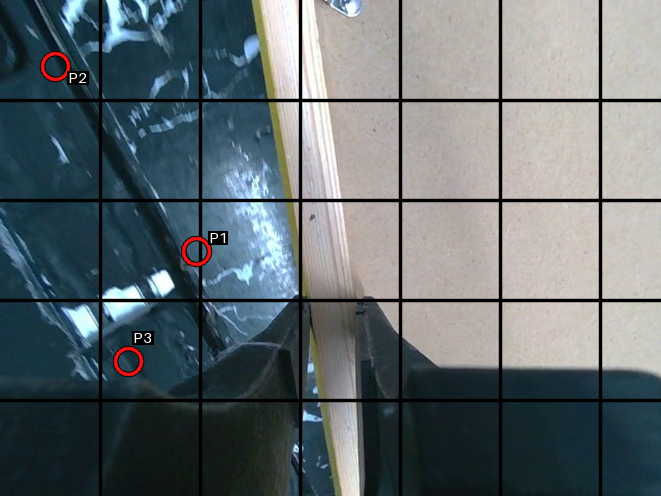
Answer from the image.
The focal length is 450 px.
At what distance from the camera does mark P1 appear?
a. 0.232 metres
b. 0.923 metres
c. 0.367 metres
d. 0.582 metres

a

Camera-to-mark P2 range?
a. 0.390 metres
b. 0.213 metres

b

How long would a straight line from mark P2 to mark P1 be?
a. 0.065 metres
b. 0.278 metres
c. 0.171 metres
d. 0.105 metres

d

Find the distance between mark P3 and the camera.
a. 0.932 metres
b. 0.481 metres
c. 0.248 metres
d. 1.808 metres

c

